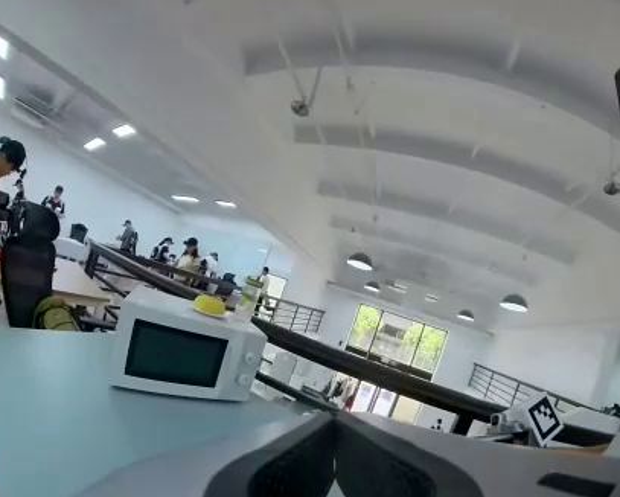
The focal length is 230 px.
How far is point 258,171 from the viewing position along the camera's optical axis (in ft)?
11.658

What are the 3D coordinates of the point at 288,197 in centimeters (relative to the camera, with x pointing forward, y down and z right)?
(450.9, -98.3, -40.8)

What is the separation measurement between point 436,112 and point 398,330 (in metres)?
5.992

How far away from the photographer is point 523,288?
4.629 metres

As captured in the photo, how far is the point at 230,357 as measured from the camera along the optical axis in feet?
2.061

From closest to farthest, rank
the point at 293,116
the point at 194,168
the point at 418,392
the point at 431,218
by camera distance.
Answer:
the point at 418,392 < the point at 194,168 < the point at 293,116 < the point at 431,218

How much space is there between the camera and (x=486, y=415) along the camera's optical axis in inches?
21.34

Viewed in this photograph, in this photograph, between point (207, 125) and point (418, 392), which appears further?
point (207, 125)

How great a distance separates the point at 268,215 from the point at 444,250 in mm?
4201

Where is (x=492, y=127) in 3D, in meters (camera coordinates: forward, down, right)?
(2.268, -1.583, 2.119)

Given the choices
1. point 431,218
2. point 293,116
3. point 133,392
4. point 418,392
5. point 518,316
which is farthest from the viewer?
point 518,316

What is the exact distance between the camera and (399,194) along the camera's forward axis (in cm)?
447.2

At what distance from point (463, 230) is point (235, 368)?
5.019m

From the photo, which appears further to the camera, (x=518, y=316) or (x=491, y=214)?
(x=518, y=316)

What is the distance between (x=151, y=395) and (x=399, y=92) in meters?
3.392

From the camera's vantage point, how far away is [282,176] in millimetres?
4177

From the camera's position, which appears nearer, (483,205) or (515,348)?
(483,205)

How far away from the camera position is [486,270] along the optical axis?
4.827 metres

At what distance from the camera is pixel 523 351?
4.109 metres

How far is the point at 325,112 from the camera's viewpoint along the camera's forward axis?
10.703ft

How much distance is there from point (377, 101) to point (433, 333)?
6413 millimetres

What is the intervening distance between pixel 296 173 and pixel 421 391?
14.510 ft

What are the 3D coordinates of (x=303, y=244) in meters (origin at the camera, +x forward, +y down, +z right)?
(5.561, -0.096, -0.147)
